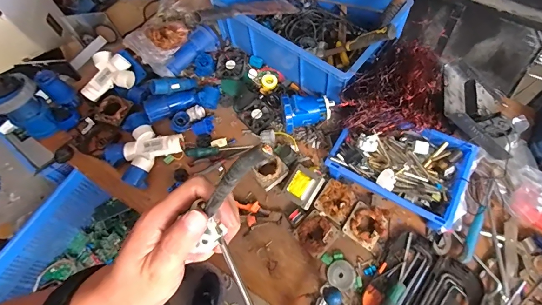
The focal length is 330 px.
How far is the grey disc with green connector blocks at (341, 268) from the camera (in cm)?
74.3
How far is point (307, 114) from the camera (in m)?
0.853
